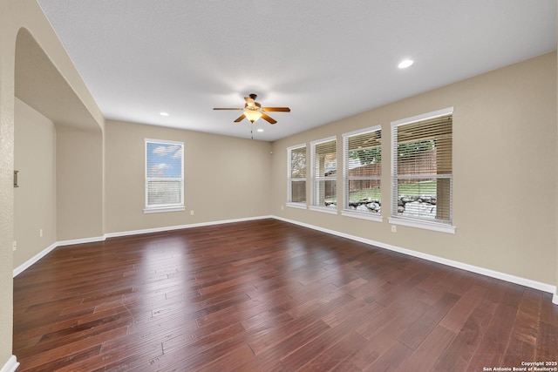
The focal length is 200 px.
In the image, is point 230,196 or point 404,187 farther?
point 230,196

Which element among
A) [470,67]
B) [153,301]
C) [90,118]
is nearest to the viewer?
[153,301]

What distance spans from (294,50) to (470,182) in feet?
9.53

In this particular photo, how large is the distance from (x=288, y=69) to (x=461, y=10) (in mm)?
1632

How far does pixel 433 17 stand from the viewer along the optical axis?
171 centimetres

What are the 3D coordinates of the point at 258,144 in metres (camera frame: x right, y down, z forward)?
(-0.68, -1.39, 6.54)

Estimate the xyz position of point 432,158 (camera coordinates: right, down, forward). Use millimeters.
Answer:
(2440, -429, 3119)

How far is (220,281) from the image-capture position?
8.10ft

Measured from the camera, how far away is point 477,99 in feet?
8.71

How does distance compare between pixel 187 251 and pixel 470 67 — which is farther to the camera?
pixel 187 251

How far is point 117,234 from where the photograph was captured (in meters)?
4.47

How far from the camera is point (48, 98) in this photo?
102 inches

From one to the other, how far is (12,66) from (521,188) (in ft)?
15.7

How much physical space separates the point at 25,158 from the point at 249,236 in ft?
12.3

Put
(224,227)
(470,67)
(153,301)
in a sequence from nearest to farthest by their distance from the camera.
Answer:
(153,301) < (470,67) < (224,227)

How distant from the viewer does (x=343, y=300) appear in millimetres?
2072

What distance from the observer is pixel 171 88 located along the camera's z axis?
2957 mm

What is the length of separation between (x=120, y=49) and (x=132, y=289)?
267 centimetres

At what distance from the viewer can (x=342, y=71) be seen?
2.54m

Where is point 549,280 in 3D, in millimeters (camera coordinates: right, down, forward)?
(3021, 1051, 2195)

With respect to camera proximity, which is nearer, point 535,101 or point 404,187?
point 535,101

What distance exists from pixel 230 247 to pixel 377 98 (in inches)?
148

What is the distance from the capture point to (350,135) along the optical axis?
4.31 metres
